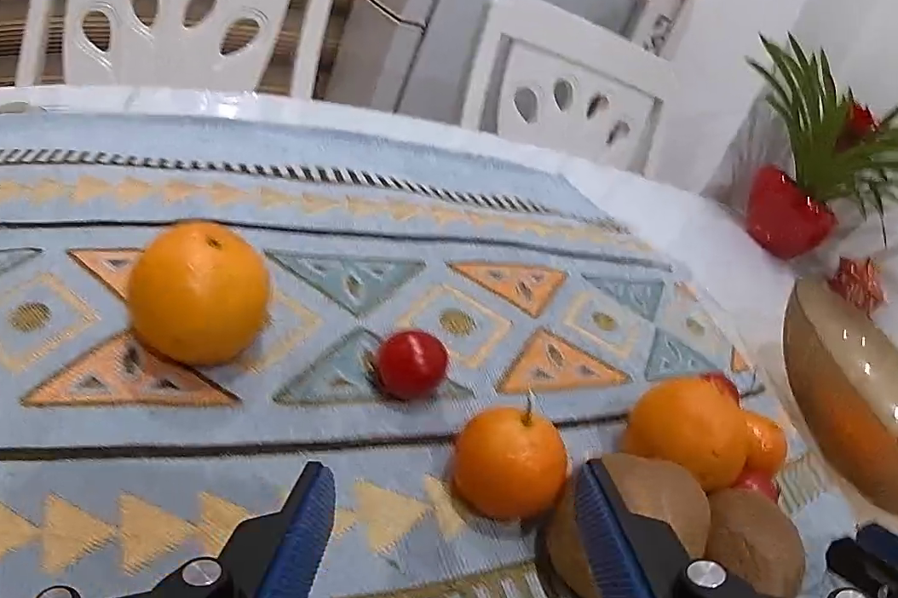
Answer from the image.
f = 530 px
Hey, how wide's the tomato at pixel (410, 359)? Use a full sentence. Width-wise, the tomato at pixel (410, 359) comes in at 0.029 m.
Between the kiwi at pixel (661, 490) and the brown bowl at pixel (883, 428), which is further from where the shot was taken? Use a full sentence. Between the brown bowl at pixel (883, 428) and the kiwi at pixel (661, 490), the more distant from the lens is the brown bowl.
